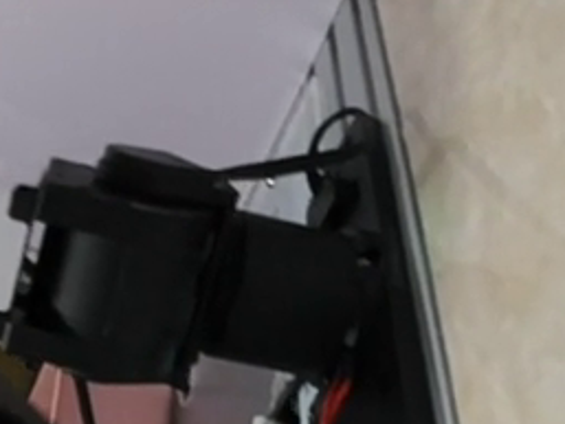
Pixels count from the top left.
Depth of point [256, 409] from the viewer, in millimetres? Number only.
601
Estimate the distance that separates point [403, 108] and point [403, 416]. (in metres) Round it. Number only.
0.16
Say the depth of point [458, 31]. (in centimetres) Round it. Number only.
46
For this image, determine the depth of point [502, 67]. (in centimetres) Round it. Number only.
41
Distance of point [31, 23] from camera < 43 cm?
no
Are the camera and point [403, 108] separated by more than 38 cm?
yes
